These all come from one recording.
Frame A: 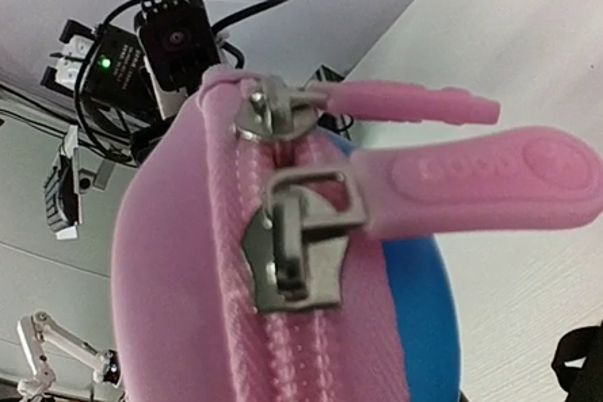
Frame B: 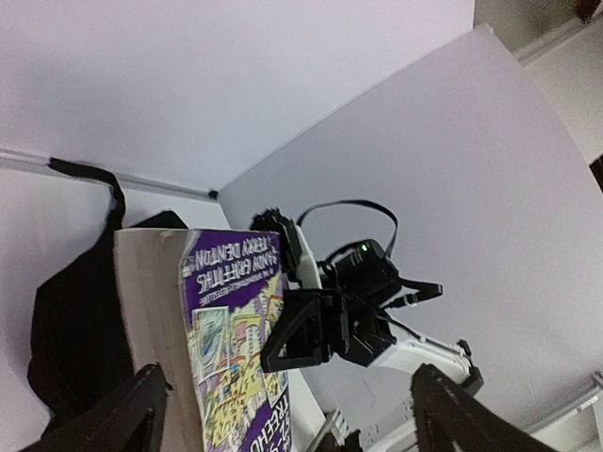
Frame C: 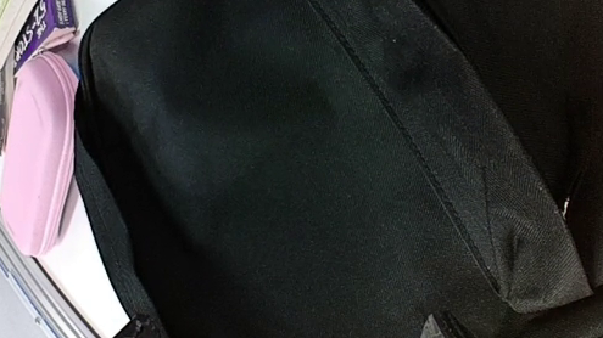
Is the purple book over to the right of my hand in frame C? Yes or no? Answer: no
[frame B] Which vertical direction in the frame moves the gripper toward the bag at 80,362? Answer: down
